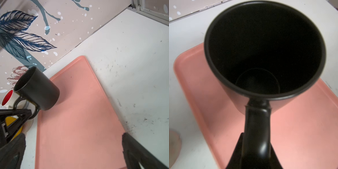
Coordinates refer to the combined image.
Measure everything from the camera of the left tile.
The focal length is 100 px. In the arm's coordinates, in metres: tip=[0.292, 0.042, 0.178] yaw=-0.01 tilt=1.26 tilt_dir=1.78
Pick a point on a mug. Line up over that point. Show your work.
Mug: pixel (39, 89)
Where the gripper would land: (118, 156)
Error right in the picture ≈ -0.124 m
Error up in the picture ≈ 0.127 m
Picture right, in the arm's axes = (cos(yaw), sin(yaw)) = (cos(-0.01), sin(-0.01)) = (1.000, -0.010)
Picture up, in the arm's axes = (-sin(yaw), cos(yaw)) = (0.010, 1.000)
Move = error right * picture right + error up * picture up = -0.124 * (1.000, -0.010) + 0.127 * (0.010, 1.000) = (-0.123, 0.128) m
Goal = tip + move = (0.292, 0.042) + (-0.123, 0.128) = (0.169, 0.170) m
Length of the move = sqrt((-0.123)^2 + 0.128^2) = 0.178 m
Already lined up (within 0.02 m)? 0.178 >= 0.02, so no
